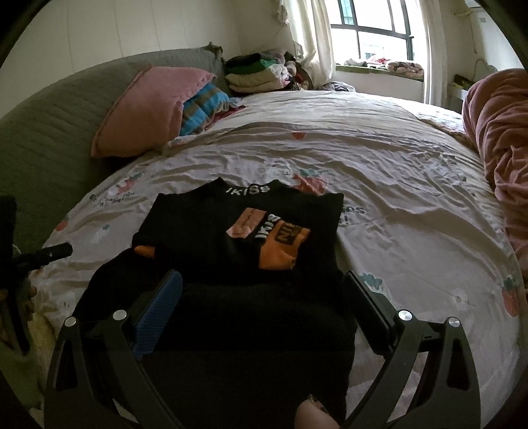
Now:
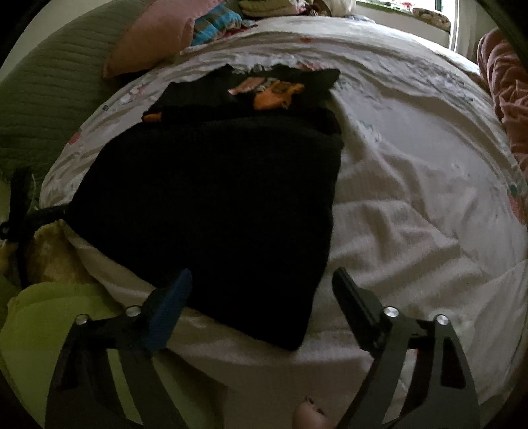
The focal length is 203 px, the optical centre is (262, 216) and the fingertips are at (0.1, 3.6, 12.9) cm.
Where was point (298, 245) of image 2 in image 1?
out of view
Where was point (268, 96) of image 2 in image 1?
[272, 249]
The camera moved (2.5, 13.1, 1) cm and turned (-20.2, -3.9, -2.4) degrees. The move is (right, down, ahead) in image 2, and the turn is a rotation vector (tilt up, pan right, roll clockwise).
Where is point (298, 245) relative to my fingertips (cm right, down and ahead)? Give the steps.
Same point in image 1: out of view, so can't triangulate
Depth ≈ 14.3 cm
Right of the camera = (x - centre x) · depth / focal length = (298 - 262) · 14.3 / 203 = 2.5 cm
Down from the camera = (y - centre y) · depth / focal length = (245 - 216) · 14.3 / 203 = 2.0 cm
Offset = (right, down, depth) - fingertips = (2.5, 2.0, 14.3) - (0.1, 3.6, 12.9) = (2.4, -1.6, 1.4) cm
Would closing now pinch that exact spot? no
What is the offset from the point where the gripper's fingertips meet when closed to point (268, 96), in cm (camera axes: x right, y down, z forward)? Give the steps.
Same point in image 1: (272, 249)
Lens distortion: too large to triangulate
Depth ≈ 26.8 cm
Right of the camera ≈ 0.8 cm
Down from the camera ≈ -18.1 cm
Offset = (right, down, depth) - fingertips = (0.8, -18.1, 26.8) - (0.1, 3.6, 12.9) = (0.7, -21.7, 13.9) cm
Would closing now pinch that exact spot? no
